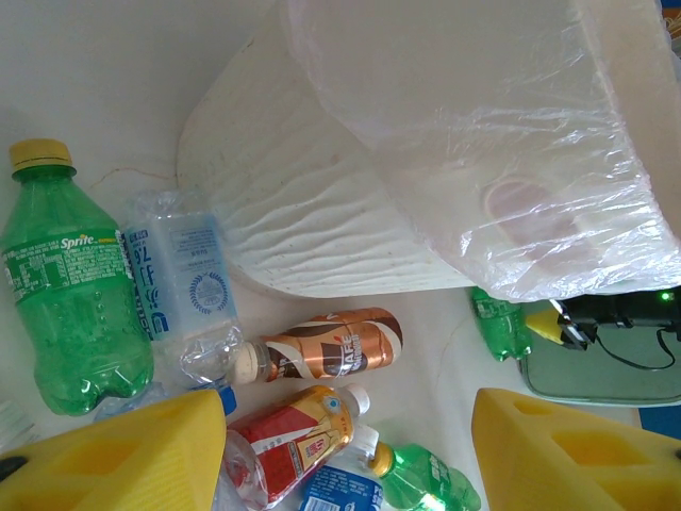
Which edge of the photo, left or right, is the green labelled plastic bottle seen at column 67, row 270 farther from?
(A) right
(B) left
(A) right
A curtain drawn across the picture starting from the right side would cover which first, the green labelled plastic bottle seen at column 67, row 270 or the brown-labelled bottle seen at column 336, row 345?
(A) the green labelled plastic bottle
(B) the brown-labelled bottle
(B) the brown-labelled bottle
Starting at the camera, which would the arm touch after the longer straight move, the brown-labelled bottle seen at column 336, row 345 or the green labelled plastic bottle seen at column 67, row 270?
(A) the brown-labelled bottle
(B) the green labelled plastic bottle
(A) the brown-labelled bottle
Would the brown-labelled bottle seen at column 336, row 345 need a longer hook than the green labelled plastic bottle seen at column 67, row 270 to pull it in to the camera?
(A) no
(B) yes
(B) yes
